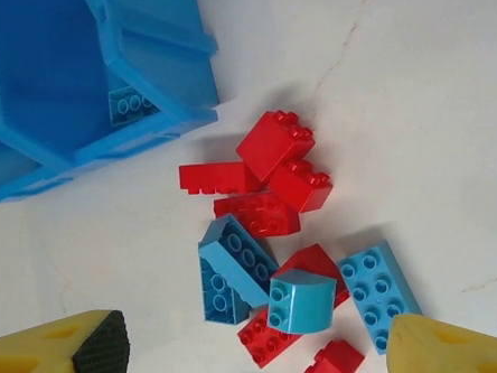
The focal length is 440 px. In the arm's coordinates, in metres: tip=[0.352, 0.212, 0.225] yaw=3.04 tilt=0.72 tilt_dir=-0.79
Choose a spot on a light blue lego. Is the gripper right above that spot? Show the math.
Light blue lego: pixel (375, 279)
Where the gripper would land: (447, 222)
Gap right in the picture ~ -0.037 m
Gap up in the picture ~ -0.037 m
Picture right, in the arm's axes = (cos(yaw), sin(yaw)) = (cos(3.04), sin(3.04)) = (-0.995, 0.101)
Picture up, in the arm's axes = (-sin(yaw), cos(yaw)) = (-0.101, -0.995)
Move = gap right * picture right + gap up * picture up = -0.037 * (-0.995, 0.101) + (-0.037) * (-0.101, -0.995) = (0.041, 0.033) m
Goal = tip + move = (0.352, 0.212) + (0.041, 0.033) = (0.393, 0.245) m
Distance to move = sqrt(0.041**2 + 0.033**2) = 0.053 m
Lined up (within 0.02 m)? 0.053 >= 0.02, so no
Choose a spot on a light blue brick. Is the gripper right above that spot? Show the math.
Light blue brick: pixel (233, 253)
Where the gripper would land: (447, 222)
Gap right in the picture ~ -0.133 m
Gap up in the picture ~ -0.030 m
Picture right, in the arm's axes = (cos(yaw), sin(yaw)) = (cos(3.04), sin(3.04)) = (-0.995, 0.101)
Picture up, in the arm's axes = (-sin(yaw), cos(yaw)) = (-0.101, -0.995)
Move = gap right * picture right + gap up * picture up = -0.133 * (-0.995, 0.101) + (-0.030) * (-0.101, -0.995) = (0.135, 0.016) m
Goal = tip + move = (0.352, 0.212) + (0.135, 0.016) = (0.487, 0.228) m
Distance to move = sqrt(0.135**2 + 0.016**2) = 0.136 m
Lined up (within 0.02 m)? 0.136 >= 0.02, so no
